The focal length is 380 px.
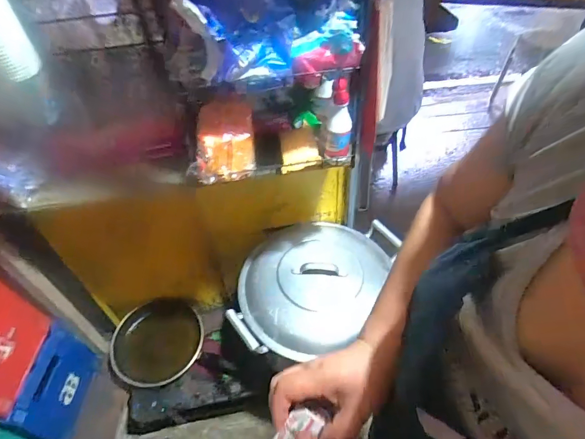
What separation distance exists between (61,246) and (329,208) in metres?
0.726

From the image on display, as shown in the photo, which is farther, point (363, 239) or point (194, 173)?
point (363, 239)

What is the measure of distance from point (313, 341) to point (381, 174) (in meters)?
1.427

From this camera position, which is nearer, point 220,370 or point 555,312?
point 555,312

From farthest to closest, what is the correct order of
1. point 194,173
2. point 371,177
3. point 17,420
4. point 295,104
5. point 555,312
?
point 371,177 → point 17,420 → point 295,104 → point 194,173 → point 555,312

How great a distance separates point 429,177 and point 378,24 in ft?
5.230

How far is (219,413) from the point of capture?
1.229 metres

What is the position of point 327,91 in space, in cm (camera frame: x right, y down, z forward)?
(6.8, -24.9, 74.1)

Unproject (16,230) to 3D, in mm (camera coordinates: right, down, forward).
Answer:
(-657, 27, 910)

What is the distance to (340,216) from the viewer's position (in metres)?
1.124

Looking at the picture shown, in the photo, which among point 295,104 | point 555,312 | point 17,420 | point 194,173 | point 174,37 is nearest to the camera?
point 555,312

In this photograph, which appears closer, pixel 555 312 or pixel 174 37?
pixel 555 312

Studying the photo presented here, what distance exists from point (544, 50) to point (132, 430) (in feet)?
8.425

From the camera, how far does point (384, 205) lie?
85.69 inches

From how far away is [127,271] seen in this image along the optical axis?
44.56 inches

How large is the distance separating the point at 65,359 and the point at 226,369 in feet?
1.496

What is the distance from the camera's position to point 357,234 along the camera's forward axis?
42.57 inches

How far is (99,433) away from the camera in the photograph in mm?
1120

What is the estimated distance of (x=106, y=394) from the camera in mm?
1166

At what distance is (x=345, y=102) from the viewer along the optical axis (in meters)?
0.644

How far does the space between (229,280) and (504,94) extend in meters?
2.282

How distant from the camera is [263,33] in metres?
0.553

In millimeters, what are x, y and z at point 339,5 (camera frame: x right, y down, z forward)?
(73, -329, 589)
